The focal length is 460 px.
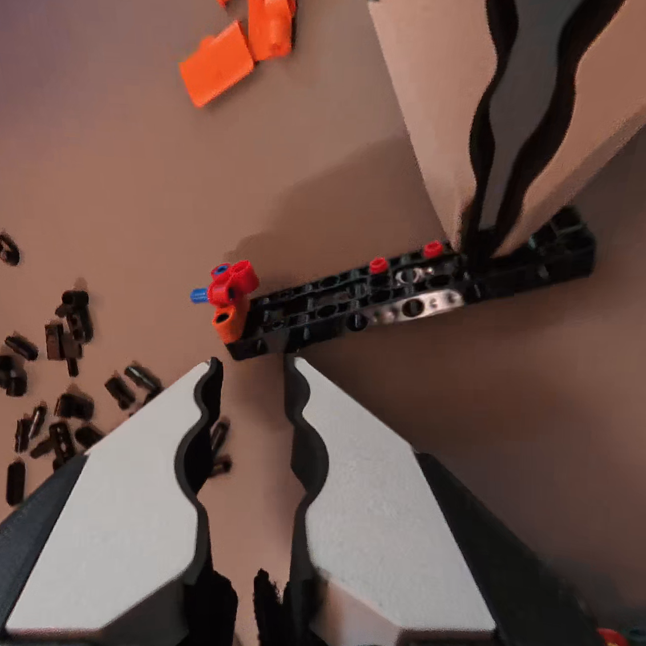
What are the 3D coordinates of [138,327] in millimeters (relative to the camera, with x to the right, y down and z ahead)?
(-77, 3, 184)

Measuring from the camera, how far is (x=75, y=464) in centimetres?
8.1

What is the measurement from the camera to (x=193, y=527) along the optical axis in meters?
0.070

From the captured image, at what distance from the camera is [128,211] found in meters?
0.185

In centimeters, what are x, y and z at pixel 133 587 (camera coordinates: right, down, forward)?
(-2.8, 3.9, 5.8)

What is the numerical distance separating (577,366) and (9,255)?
22.3 cm

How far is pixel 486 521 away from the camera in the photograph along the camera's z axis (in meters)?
0.079

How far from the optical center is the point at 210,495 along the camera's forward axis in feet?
0.575

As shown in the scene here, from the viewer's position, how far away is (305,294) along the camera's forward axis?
158mm

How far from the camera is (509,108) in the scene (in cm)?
15.5

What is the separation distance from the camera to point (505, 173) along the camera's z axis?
134 millimetres

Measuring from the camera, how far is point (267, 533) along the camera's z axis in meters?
0.169

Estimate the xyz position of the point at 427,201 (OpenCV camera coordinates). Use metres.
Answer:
(0.030, -0.035, 0.159)

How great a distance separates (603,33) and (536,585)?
92 millimetres
